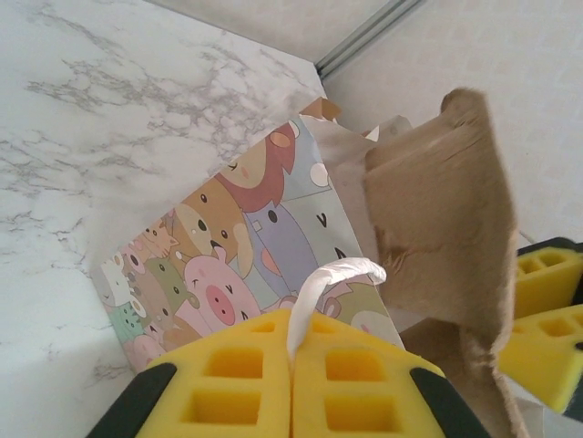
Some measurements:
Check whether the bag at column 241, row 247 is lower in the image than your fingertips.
No.
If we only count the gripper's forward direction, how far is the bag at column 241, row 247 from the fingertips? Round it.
3 in or so.
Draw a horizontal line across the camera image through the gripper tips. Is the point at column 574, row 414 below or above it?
The point at column 574, row 414 appears below the gripper tips in the camera image.
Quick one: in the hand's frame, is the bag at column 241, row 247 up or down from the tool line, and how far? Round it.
Move the gripper 1 in down.
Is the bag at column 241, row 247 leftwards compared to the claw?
Yes
